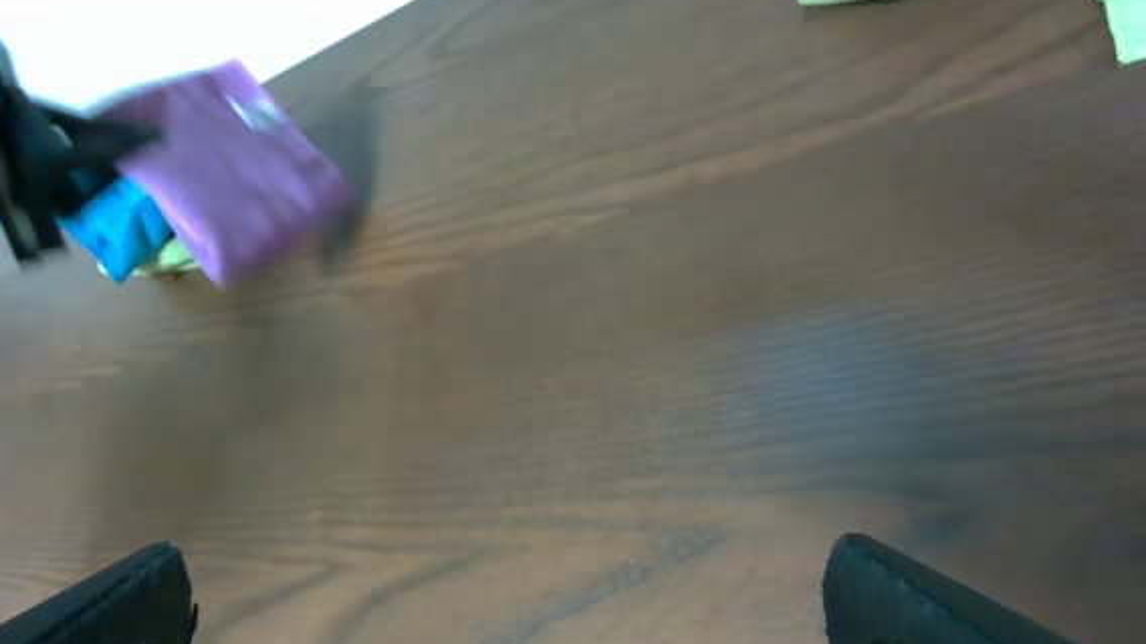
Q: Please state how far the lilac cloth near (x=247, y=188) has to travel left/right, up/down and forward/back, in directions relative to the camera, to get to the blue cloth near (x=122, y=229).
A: left 5.9 inches, down 0.2 inches and forward 4.6 inches
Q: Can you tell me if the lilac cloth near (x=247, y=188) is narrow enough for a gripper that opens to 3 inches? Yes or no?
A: no
